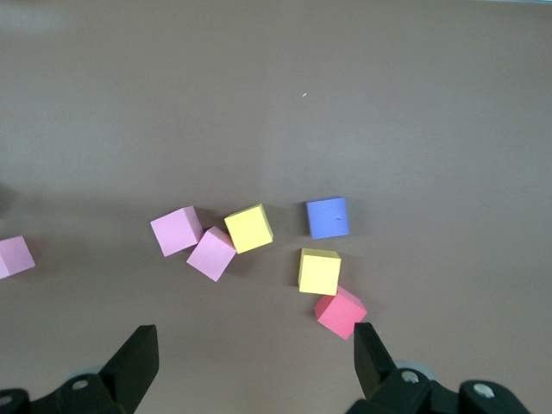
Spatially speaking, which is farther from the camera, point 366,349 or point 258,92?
point 258,92

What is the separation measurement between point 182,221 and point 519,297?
609 millimetres

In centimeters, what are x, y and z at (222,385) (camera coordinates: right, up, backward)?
(-10.4, -33.5, -62.8)

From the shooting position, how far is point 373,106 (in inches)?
22.59

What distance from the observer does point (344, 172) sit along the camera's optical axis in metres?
0.587

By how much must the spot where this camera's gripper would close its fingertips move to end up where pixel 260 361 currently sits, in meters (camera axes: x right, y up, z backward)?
(-0.023, -0.227, -0.458)

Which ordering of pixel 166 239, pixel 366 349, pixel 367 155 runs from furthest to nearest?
1. pixel 367 155
2. pixel 166 239
3. pixel 366 349

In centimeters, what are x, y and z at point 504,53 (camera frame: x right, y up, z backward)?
(38.2, 26.1, -55.9)

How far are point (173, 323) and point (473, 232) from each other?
1.867 feet

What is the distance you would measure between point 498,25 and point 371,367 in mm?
659

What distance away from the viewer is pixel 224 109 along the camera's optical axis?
582mm

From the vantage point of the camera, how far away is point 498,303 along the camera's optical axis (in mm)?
598

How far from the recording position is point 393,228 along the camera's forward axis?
59.3 cm

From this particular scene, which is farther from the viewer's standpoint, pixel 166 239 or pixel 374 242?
pixel 374 242

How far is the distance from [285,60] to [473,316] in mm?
568

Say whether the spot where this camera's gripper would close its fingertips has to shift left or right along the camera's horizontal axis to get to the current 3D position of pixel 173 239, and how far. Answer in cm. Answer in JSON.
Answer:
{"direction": "left", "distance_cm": 15.9}

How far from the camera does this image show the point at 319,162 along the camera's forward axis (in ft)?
1.925

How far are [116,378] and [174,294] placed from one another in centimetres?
53.0

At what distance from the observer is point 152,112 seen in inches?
23.06

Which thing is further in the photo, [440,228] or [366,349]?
[440,228]

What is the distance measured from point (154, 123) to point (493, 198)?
0.611 m

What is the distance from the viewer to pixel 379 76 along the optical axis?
0.569 metres

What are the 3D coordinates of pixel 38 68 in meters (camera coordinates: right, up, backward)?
(-0.424, 0.247, -0.584)

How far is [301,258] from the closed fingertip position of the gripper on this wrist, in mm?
422

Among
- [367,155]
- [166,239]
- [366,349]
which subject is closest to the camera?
[366,349]

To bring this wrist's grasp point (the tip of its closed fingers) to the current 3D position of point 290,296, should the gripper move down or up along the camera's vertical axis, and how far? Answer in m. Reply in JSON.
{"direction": "down", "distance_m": 0.101}

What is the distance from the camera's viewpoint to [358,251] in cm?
59.9
